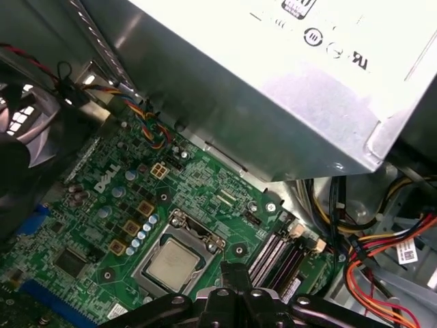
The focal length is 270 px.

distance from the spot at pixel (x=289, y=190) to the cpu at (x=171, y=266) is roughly 11.7 centimeters
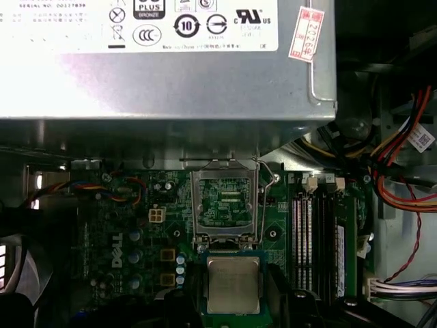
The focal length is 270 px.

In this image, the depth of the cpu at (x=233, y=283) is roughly 15.3 centimeters.
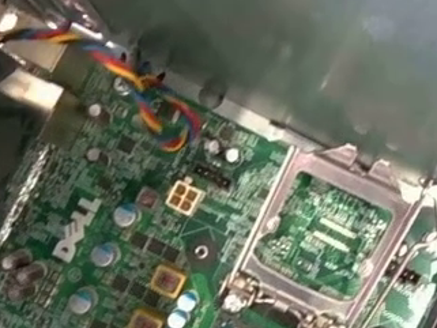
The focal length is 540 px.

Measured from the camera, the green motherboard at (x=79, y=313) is 20.4 centimeters away.
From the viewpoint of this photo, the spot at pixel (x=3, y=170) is 15.7 centimeters away.
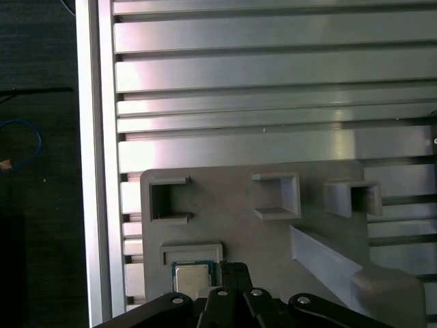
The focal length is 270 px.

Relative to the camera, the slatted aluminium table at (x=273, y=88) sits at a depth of 27.3 centimeters.
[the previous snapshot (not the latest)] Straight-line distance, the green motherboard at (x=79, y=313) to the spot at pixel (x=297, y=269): 8.4 centimeters.
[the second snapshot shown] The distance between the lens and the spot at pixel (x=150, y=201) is 21.1 centimeters.
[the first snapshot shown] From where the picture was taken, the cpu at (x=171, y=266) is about 21.0 centimeters away.
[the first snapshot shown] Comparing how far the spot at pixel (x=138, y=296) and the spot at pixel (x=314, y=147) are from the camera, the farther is the spot at pixel (x=138, y=296).
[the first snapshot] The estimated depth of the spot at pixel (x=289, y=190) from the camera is 23.7 centimeters.
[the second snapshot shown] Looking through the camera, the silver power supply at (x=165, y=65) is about 7.3 centimeters away.
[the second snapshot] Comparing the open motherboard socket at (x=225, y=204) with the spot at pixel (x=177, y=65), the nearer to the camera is the spot at pixel (x=177, y=65).
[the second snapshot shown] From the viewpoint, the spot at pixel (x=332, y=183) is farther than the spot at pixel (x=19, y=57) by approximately 12.2 centimeters.
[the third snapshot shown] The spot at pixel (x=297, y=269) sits 20.1 centimeters from the camera.
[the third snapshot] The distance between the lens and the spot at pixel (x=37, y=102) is 18.2 centimeters.
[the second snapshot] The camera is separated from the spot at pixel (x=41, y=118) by 7.3 centimeters.
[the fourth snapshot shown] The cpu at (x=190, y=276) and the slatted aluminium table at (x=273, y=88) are 19.8 centimeters apart.
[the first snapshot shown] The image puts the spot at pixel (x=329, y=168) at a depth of 10.7 centimeters.
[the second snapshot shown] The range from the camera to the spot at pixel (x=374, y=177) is 18.6 centimeters.
